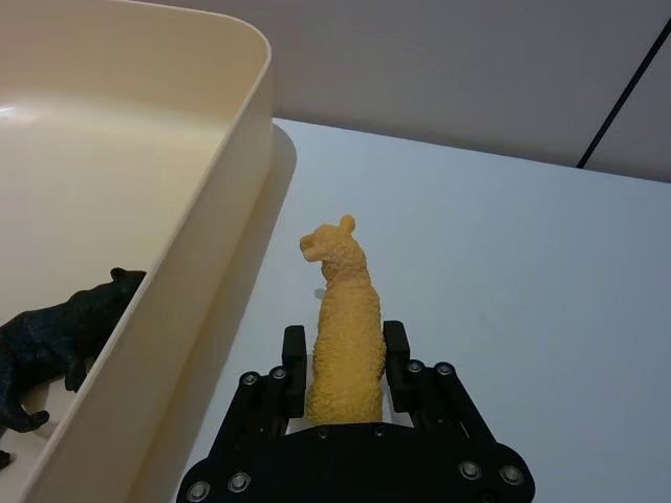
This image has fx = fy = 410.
distance from camera to the yellow toy at x=338, y=263: 169 mm
distance from camera to the surface at x=165, y=422: 182 mm
distance from camera to the surface at x=56, y=112: 295 mm
